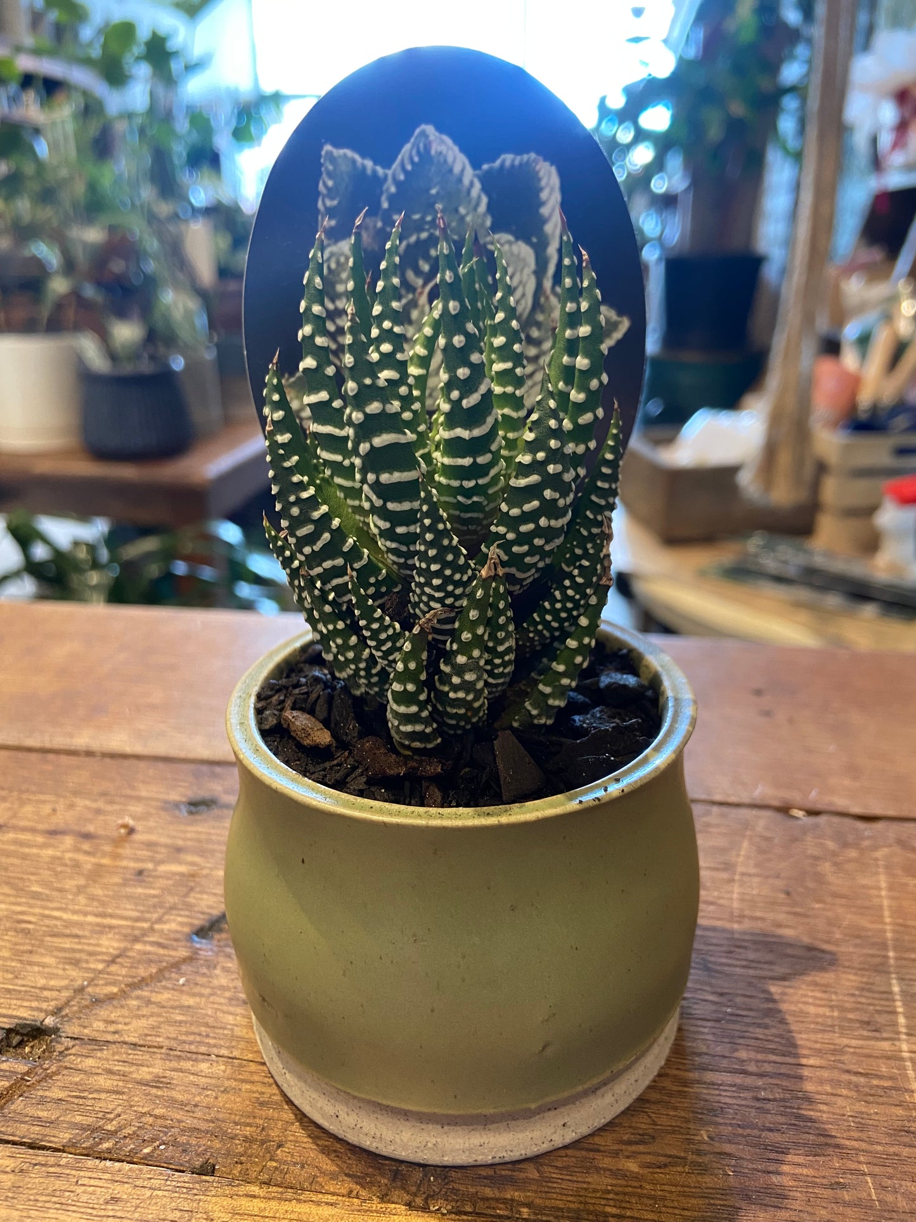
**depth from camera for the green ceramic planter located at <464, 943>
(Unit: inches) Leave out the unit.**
8.7

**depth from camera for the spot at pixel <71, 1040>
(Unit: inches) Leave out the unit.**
10.1

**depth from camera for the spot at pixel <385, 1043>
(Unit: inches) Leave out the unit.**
8.8

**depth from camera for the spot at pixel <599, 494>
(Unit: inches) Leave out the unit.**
9.3

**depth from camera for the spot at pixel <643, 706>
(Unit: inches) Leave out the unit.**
10.1

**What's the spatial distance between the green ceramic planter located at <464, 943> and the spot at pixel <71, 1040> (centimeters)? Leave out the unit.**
9.8

